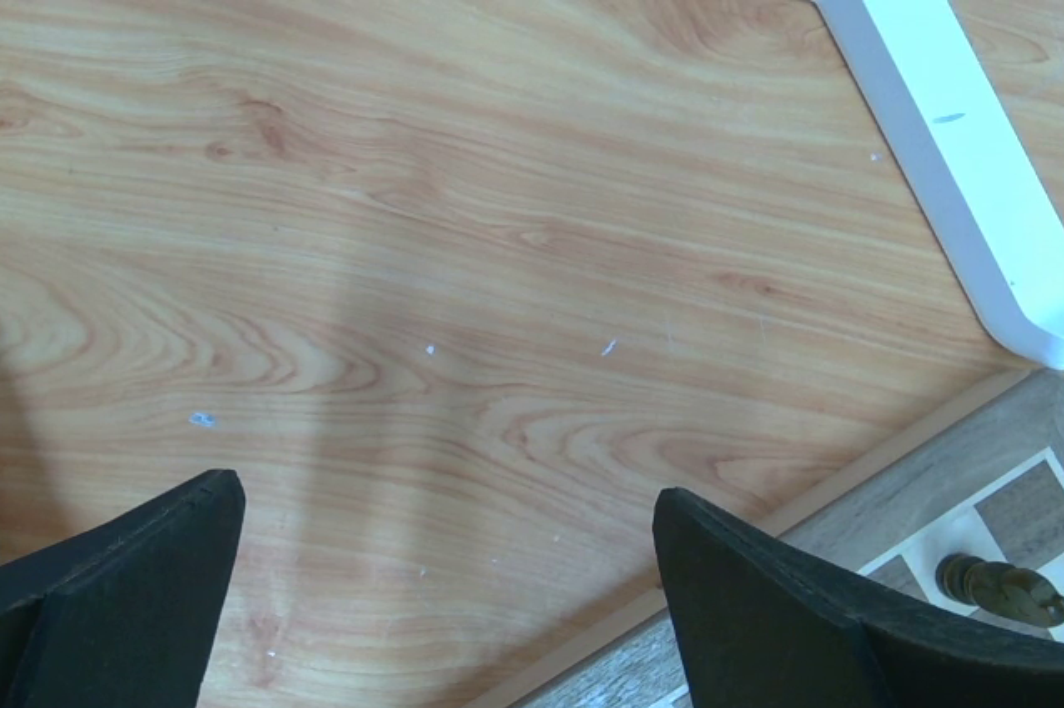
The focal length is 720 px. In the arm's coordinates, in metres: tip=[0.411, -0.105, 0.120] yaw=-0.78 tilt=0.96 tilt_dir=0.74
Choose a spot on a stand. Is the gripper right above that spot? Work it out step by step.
Stand: at (969, 185)
Where the gripper would land: (425, 486)
Offset right in the picture ~ 0.187 m
Offset up in the picture ~ 0.108 m
Picture right, in the arm's axes = (cos(yaw), sin(yaw)) = (cos(-0.78), sin(-0.78)) = (0.711, -0.703)
Picture up, in the arm's axes = (-sin(yaw), cos(yaw)) = (0.703, 0.711)
Move = offset right * picture right + offset up * picture up = 0.187 * (0.711, -0.703) + 0.108 * (0.703, 0.711) = (0.209, -0.055) m
Target = tip + move = (0.411, -0.105) + (0.209, -0.055) = (0.620, -0.160) m
Length of the move = sqrt(0.209**2 + (-0.055)**2) = 0.216 m
Lined up (within 0.02 m)? 0.216 >= 0.02, so no
